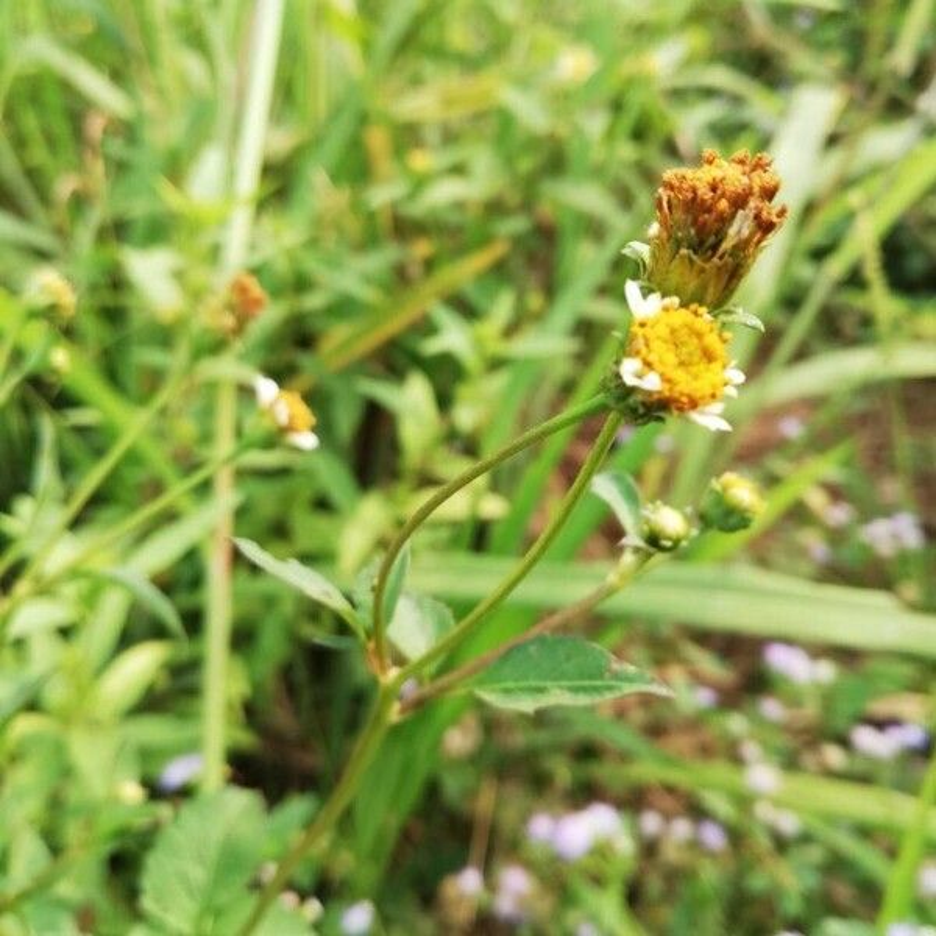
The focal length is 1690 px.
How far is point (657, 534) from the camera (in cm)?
14.7
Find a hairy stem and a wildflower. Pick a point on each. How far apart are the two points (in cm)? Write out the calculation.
Hairy stem: at (528, 556), depth ~ 13.7 cm
Wildflower: at (712, 225), depth ~ 13.0 cm
Offset in the image plane ~ 2.9 cm
Depth offset = 13.7 - 13.0 = 0.7 cm
Straight-line distance = sqrt(offset in the image plane**2 + depth offset**2) = sqrt(2.9**2 + 0.7**2) = 3.0 cm
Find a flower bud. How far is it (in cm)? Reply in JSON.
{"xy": [732, 503], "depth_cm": 15.7}
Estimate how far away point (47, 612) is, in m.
0.207
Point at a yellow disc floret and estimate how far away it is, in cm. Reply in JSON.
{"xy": [682, 356], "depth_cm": 13.0}
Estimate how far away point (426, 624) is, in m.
0.157
